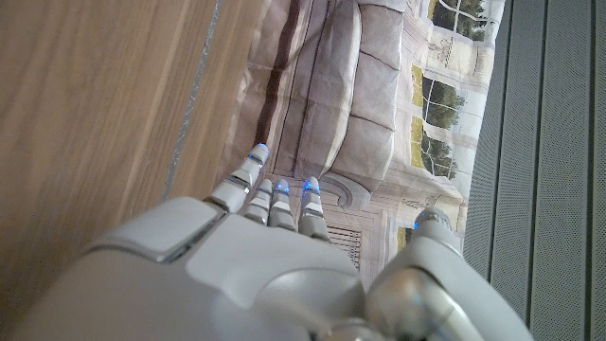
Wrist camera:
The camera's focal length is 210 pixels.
Q1. What's nearer the camera in this picture, the spot at pixel x=532, y=295 or the spot at pixel x=367, y=218?
A1. the spot at pixel x=367, y=218

Q2. Looking from the camera, how much further away is the spot at pixel x=366, y=182 than the spot at pixel x=96, y=64 (inches)?
A2. 18 inches

Q3. Find the distance between the spot at pixel x=439, y=103 and the camera. In inches, please.
A3. 29 inches

Q4. How far off is the spot at pixel x=550, y=125 from whoever took this picture (inches)?
A4. 45 inches

Q5. What depth does the camera see the spot at pixel x=105, y=98 at (inches)?
A5. 6 inches

